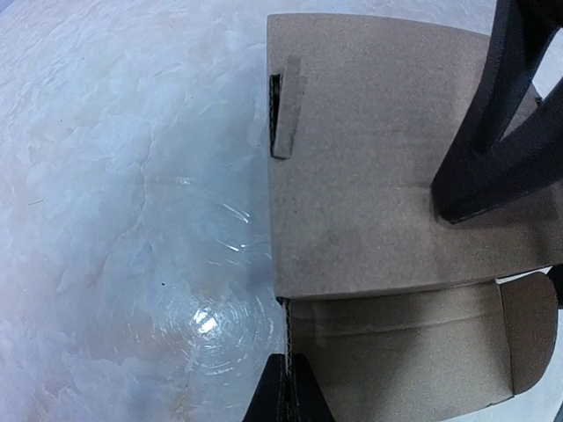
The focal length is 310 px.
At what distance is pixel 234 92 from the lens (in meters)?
0.166

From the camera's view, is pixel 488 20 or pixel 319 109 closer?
pixel 319 109

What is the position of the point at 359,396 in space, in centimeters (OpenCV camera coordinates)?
(3.1, 7.5, 10.8)

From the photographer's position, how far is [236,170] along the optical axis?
149 mm

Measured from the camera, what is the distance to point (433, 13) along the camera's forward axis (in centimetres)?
20.2

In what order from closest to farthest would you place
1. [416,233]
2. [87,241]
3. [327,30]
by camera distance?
1. [416,233]
2. [327,30]
3. [87,241]

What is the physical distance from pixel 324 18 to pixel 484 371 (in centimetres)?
16.4

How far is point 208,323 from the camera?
124 mm

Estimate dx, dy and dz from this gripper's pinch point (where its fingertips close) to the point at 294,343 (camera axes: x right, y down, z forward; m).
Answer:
(0.003, 0.002, 0.023)

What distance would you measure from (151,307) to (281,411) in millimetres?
85

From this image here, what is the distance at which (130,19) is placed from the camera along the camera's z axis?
0.648 feet

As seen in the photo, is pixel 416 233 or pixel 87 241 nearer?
pixel 416 233

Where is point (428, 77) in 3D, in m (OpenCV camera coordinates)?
(0.049, -0.045, 0.090)

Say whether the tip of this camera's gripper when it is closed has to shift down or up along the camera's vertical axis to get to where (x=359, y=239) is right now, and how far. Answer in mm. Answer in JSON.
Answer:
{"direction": "up", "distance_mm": 44}

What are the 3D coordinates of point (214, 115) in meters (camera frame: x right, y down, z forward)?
(-0.037, -0.052, 0.160)

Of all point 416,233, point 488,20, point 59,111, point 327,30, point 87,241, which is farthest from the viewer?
point 488,20

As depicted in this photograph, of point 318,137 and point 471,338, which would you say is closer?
point 318,137

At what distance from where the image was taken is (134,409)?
10.9 cm

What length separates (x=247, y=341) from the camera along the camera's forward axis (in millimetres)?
122

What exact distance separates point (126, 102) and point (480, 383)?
0.243 m

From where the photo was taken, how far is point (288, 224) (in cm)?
7.4

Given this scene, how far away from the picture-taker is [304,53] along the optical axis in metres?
0.093

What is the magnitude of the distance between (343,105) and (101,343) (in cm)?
14.2

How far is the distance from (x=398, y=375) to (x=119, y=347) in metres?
0.123

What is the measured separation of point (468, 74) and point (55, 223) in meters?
0.205

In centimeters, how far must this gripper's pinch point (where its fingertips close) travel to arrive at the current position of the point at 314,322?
2.8

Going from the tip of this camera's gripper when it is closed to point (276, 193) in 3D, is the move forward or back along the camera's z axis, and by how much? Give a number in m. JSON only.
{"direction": "back", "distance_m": 0.017}
